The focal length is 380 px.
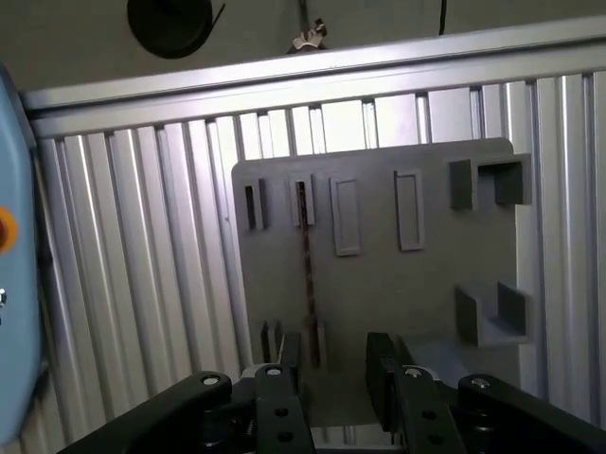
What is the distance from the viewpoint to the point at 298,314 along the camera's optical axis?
287mm

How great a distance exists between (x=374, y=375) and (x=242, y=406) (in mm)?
51

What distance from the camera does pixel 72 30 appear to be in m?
1.073

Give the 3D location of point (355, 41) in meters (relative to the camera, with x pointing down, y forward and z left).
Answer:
(-0.522, 1.021, -0.143)

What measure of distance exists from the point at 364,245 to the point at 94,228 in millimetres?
211

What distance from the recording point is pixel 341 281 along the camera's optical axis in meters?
0.283

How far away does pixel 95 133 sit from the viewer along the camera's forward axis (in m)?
0.285

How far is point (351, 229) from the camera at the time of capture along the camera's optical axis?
0.896 feet

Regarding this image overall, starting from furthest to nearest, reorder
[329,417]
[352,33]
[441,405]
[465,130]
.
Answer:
[352,33], [329,417], [465,130], [441,405]

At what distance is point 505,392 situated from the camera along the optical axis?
102 millimetres

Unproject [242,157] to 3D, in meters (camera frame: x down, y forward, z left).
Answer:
(-0.056, 0.284, 0.046)

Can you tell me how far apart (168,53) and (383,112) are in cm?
97.2

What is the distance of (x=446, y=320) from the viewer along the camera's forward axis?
0.284 metres

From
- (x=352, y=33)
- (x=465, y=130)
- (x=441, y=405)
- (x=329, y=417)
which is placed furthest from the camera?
(x=352, y=33)

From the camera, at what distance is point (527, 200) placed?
0.236 m

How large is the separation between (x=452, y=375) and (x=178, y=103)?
0.264 meters

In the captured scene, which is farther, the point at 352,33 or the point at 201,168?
the point at 352,33

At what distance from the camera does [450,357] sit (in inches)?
9.58

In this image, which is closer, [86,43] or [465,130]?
[465,130]

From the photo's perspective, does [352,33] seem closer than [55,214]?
No

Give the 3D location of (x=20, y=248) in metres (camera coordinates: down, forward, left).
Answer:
(0.012, 0.264, 0.202)

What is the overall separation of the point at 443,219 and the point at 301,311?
4.98 inches

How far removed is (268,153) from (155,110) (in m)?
0.091
